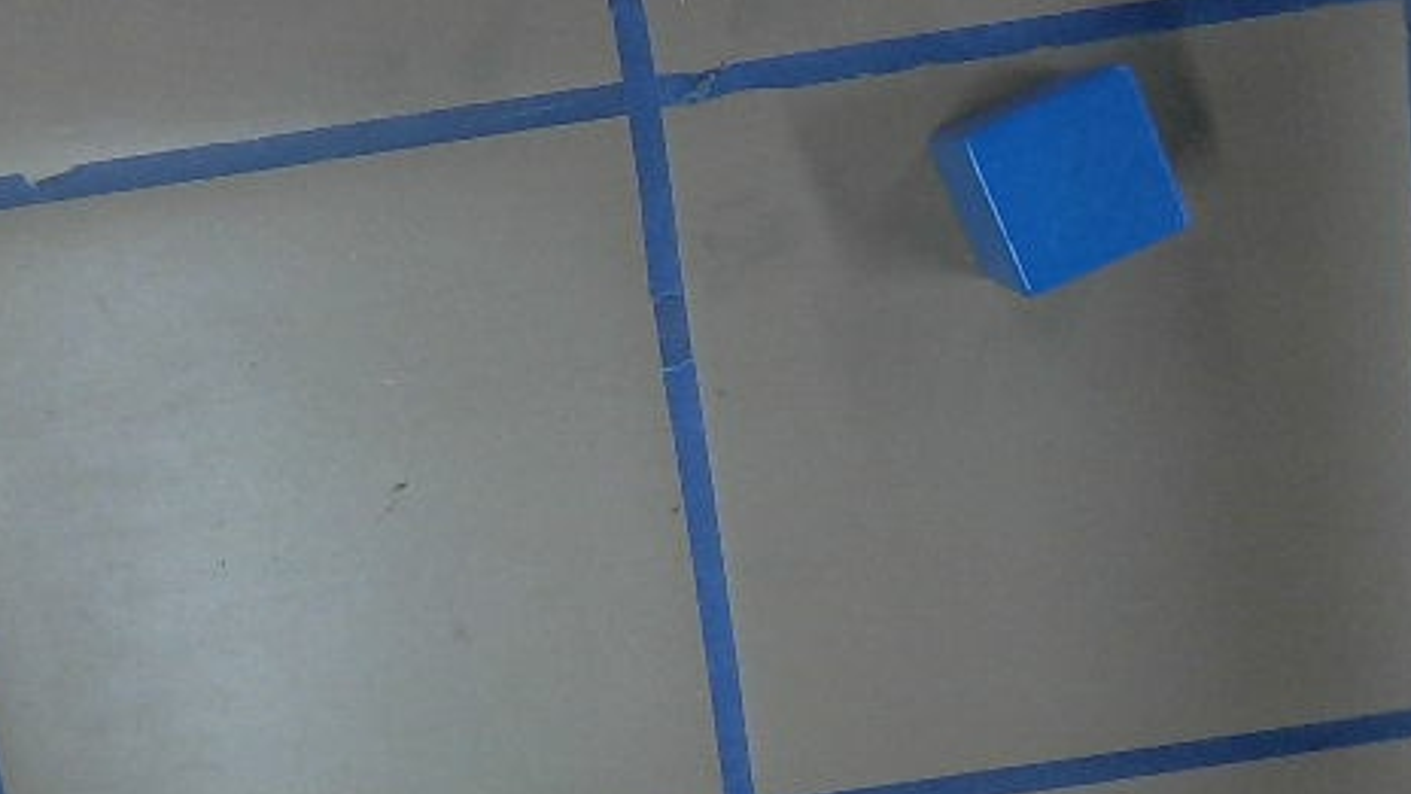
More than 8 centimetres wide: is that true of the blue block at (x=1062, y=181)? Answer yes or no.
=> no
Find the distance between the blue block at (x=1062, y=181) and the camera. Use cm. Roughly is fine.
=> 39 centimetres
